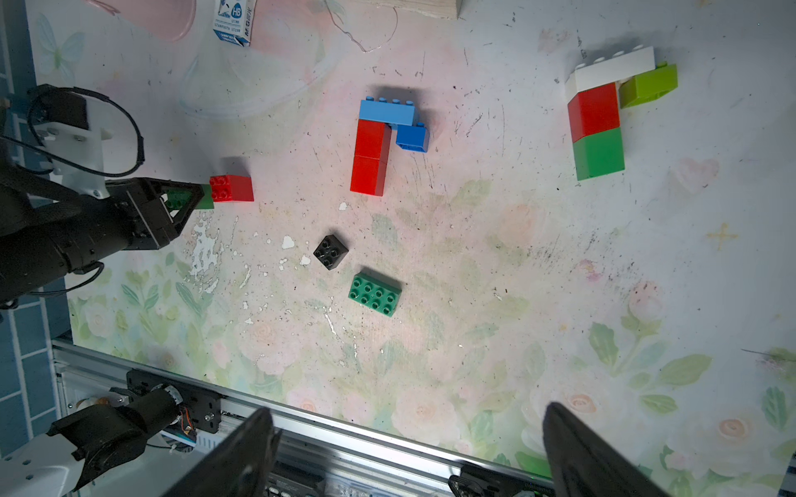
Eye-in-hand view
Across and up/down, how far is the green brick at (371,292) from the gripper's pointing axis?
Go 4.2 cm to the left and 11.6 cm down.

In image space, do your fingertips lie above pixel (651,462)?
Yes.

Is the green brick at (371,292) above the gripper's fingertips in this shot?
Yes.

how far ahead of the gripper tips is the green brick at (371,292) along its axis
It's 24.8 cm.

